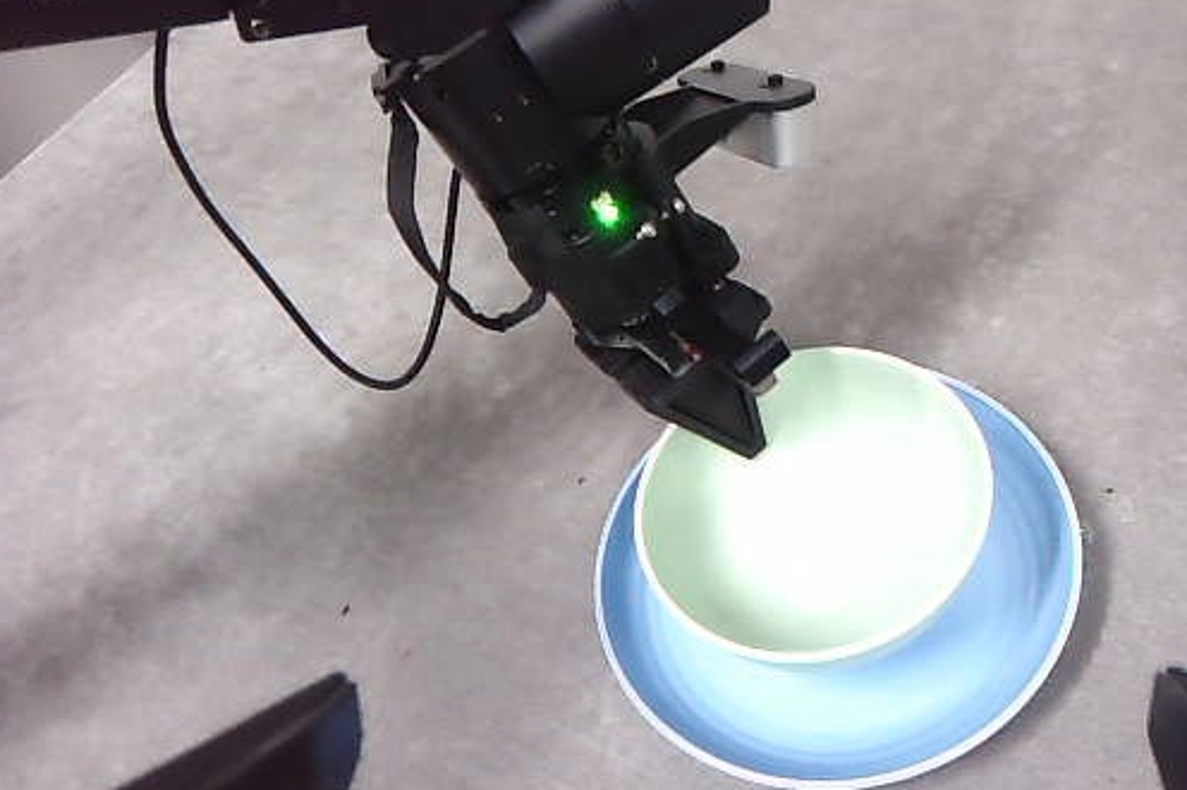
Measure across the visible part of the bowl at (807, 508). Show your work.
Actual size ≈ 13.7 cm
Edge pixels: (667, 605), (973, 421)
Size in pixels = sqrt((973 - 667)^2 + (605 - 421)^2) = 357 px
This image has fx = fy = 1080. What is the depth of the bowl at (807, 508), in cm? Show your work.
Depth = focal length * actual size / size in pixels = 1080 * 13.7 / 357 = 41.4 cm
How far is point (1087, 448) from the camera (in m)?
0.477
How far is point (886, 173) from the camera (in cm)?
60.3
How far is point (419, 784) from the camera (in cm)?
44.1
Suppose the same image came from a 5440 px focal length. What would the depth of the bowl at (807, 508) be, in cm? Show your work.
Depth = focal length * actual size / size in pixels = 5440 * 13.7 / 357 = 208.8 cm
